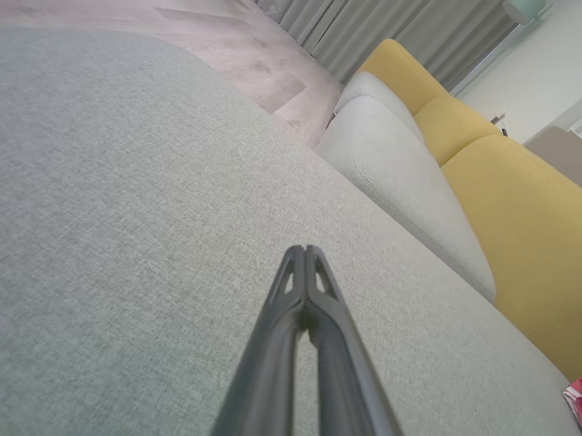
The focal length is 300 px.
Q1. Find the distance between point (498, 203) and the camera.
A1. I'd say 103.5 cm.

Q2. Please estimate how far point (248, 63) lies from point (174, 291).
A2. Looks like 181.3 cm.

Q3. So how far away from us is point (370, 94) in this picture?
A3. I'd say 168.0 cm.

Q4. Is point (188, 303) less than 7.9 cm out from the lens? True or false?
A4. False.

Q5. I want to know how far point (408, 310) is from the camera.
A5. Around 27.8 cm.

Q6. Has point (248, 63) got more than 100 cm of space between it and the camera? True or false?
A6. True.

